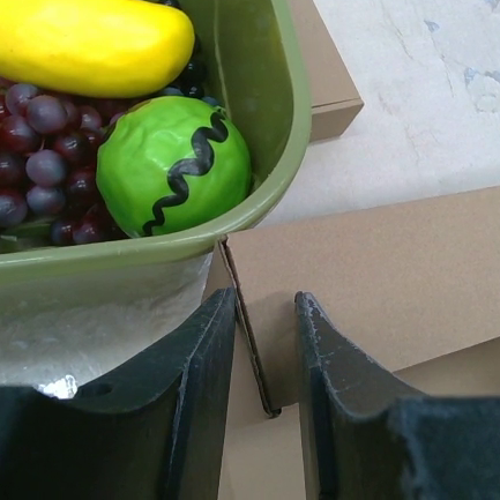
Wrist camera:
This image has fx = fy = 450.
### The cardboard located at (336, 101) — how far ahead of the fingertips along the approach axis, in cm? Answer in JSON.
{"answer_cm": 22.6}

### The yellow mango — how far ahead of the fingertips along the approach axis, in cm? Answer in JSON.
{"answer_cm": 15.6}

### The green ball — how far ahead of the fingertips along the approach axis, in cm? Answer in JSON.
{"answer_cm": 8.2}

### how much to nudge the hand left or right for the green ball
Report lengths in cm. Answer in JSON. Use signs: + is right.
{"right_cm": -4.4}

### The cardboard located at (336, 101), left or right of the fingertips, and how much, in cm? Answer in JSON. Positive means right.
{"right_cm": 4.7}

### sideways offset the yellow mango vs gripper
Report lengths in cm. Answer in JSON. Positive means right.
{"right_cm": -11.2}

